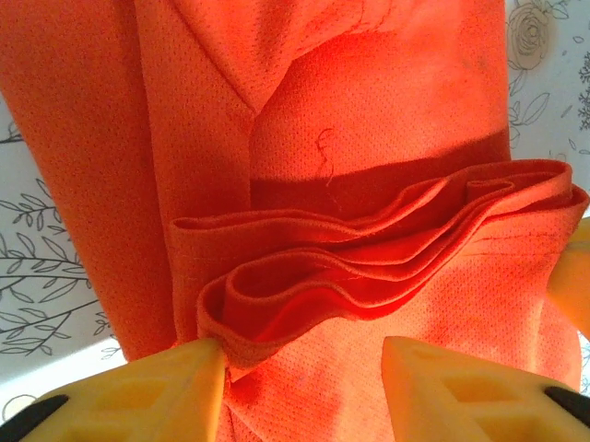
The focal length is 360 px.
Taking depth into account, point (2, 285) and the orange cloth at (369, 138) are 108 mm apart.
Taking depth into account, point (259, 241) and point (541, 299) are 102 mm apart.
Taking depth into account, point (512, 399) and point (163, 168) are 88 mm apart.
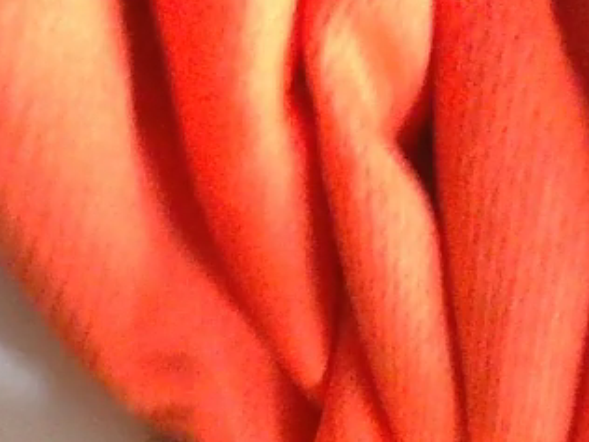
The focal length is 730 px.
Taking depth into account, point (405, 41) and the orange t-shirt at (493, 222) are 22 mm apart.
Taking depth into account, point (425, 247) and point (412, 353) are 13 mm apart.
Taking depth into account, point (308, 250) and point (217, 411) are 22 mm apart.
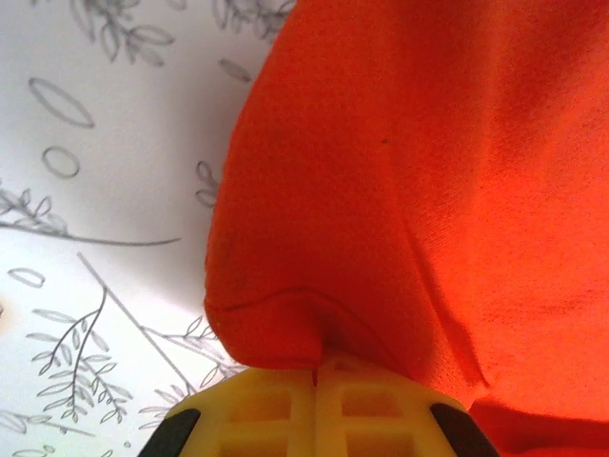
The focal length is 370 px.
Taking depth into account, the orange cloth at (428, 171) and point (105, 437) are 122 mm apart.
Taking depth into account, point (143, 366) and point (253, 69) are 82 mm apart.
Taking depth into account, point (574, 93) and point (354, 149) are 45 mm apart.
